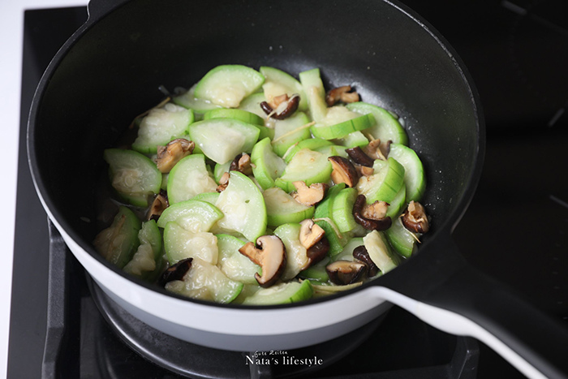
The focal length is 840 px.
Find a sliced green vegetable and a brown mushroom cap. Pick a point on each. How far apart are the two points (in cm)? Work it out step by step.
Sliced green vegetable: at (206, 283), depth ≈ 51.4 cm
Brown mushroom cap: at (266, 258), depth ≈ 51.6 cm
Gap across the image ≈ 4.0 cm
Depth gap = 51.6 - 51.4 = 0.2 cm
Distance = √(gap across the image² + depth gap²) = √(4.0² + 0.2²) = 4.0 cm
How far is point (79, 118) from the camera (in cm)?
58.5
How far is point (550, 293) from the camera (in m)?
0.592
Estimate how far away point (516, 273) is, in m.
0.603
